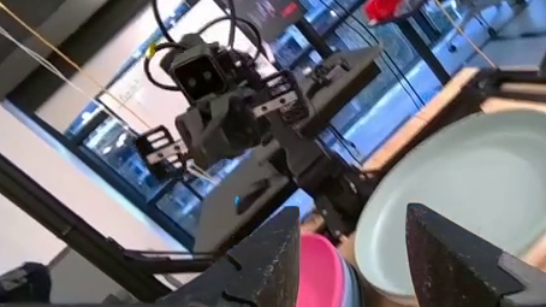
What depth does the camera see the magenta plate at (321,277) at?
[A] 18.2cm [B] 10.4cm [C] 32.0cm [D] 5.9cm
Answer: C
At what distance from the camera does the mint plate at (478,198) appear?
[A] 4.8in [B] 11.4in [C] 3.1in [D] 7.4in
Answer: B
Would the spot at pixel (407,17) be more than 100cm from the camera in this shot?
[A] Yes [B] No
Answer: A
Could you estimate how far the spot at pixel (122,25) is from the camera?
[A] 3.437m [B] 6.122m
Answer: A
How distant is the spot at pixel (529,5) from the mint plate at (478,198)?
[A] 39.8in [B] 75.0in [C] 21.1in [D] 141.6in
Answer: D
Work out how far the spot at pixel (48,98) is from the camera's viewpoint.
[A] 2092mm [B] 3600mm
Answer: B
